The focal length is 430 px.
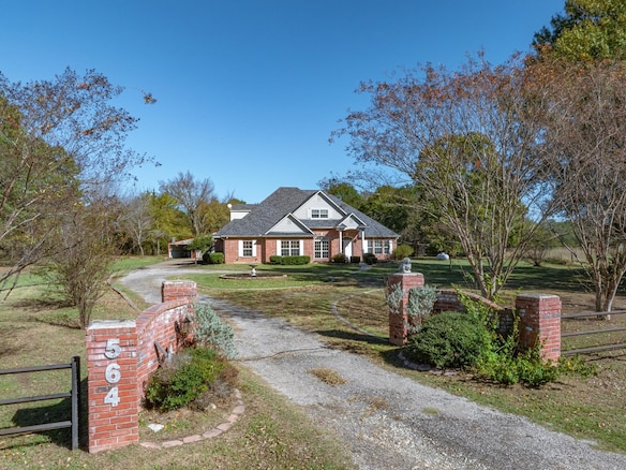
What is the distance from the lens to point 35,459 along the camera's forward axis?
13.7 feet

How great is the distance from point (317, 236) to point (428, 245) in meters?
12.7

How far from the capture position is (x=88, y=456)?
4208 millimetres

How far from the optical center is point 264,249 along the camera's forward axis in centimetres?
3478

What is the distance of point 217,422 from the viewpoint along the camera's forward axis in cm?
503

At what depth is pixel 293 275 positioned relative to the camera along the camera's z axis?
25.2m

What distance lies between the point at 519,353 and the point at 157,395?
5717 mm

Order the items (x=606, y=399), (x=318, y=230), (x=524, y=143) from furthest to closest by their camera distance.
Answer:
(x=318, y=230) → (x=524, y=143) → (x=606, y=399)

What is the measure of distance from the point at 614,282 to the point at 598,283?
39 cm

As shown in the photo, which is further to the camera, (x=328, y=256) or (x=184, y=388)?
(x=328, y=256)

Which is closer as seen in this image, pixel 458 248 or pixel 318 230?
pixel 458 248

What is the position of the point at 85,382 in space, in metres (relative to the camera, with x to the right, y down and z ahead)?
(-3.44, 2.23, 6.46)

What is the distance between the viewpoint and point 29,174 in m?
6.59

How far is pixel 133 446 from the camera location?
14.4 ft

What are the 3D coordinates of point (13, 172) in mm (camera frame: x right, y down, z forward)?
(-4629, -967, 6664)

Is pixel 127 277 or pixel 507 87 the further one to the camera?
pixel 127 277

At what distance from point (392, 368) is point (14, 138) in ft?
23.6

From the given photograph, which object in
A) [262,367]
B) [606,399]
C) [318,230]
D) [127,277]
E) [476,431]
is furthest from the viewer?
[318,230]

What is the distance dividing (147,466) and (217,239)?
113 ft

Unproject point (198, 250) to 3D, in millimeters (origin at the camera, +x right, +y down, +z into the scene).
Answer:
(-10105, 1389, 37934)

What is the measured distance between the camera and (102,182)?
8.61m

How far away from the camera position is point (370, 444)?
15.0 ft

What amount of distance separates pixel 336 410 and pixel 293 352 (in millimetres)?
3095
